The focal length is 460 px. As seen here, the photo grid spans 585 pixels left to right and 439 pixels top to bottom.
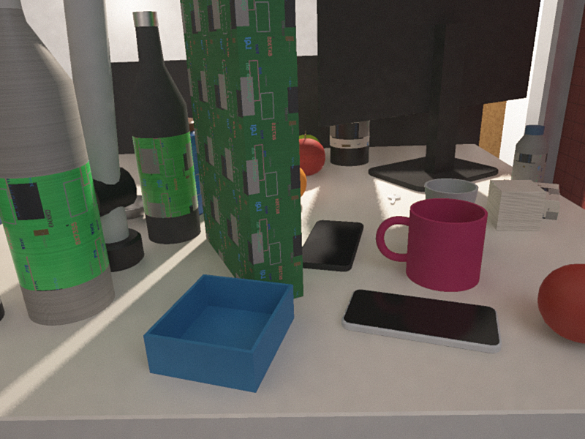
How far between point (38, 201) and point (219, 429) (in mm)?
260

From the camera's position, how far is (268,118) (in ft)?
1.374

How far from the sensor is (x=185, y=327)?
0.441 metres

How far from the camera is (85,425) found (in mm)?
351

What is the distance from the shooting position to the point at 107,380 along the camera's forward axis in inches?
15.18

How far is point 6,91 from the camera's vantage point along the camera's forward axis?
1.258 feet

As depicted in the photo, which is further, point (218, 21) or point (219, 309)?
point (219, 309)

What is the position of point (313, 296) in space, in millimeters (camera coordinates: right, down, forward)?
(23, 84, 501)

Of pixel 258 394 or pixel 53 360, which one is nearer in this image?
pixel 258 394

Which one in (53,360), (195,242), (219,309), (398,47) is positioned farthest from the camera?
(398,47)

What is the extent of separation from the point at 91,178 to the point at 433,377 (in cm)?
37.4

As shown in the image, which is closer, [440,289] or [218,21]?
[218,21]

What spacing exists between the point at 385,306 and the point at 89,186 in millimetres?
320

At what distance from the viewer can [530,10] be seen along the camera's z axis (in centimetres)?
93.2

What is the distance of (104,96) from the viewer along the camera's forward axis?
0.505m

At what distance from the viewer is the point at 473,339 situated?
16.08 inches

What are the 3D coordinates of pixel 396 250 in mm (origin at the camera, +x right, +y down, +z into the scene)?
(137, 41, 602)

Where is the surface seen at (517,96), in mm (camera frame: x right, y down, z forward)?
(487, -265, 993)

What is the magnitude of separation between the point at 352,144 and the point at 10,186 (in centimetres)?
70.6

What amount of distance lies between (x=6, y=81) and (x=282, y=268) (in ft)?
0.979

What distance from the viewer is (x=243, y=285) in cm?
46.4

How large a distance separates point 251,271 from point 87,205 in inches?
6.92

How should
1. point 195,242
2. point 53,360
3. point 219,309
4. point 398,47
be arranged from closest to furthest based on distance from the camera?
point 53,360 < point 219,309 < point 195,242 < point 398,47
